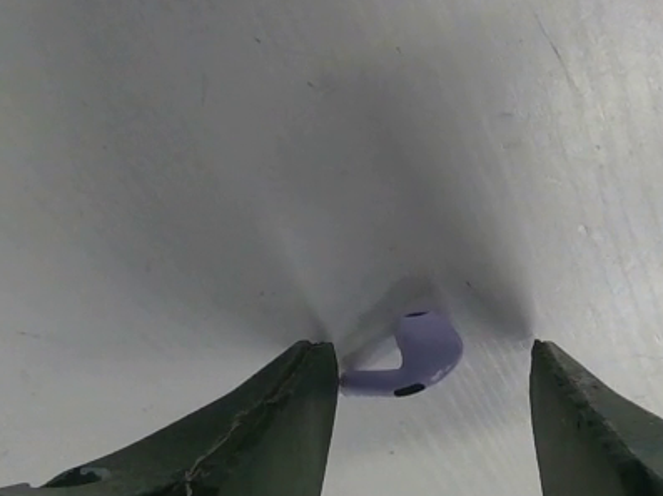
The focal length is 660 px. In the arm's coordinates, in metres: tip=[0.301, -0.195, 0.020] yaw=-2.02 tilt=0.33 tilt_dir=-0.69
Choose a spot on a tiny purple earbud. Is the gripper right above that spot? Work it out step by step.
Tiny purple earbud: at (430, 341)
Where the gripper would land: (428, 353)
Offset right in the picture ≈ 0.000 m
Offset up in the picture ≈ 0.003 m
Picture right, in the arm's axes = (cos(yaw), sin(yaw)) = (cos(-2.02), sin(-2.02)) = (-0.434, -0.901)
Picture up, in the arm's axes = (-sin(yaw), cos(yaw)) = (0.901, -0.434)
Move = offset right × picture right + offset up × picture up = 0.000 × (-0.434, -0.901) + 0.003 × (0.901, -0.434) = (0.003, -0.001) m
New position = tip + move = (0.301, -0.195) + (0.003, -0.001) = (0.304, -0.196) m
Distance to move = √(0.003² + (-0.001)²) = 0.003 m
Lined up (within 0.02 m)? 0.003 < 0.02, so yes
